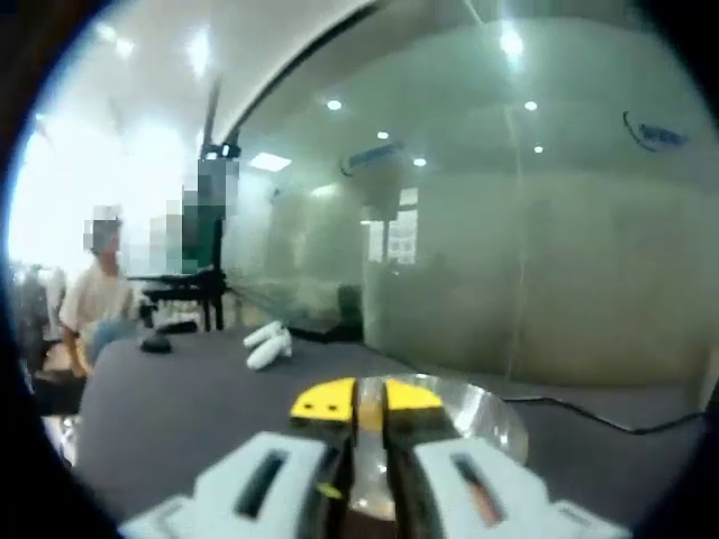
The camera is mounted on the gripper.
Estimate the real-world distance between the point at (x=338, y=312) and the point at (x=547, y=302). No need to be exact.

approx 59 cm

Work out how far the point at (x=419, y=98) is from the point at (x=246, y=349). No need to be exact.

Straight line: 80 cm.

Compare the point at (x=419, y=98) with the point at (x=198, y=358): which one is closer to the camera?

The closer one is the point at (x=198, y=358).

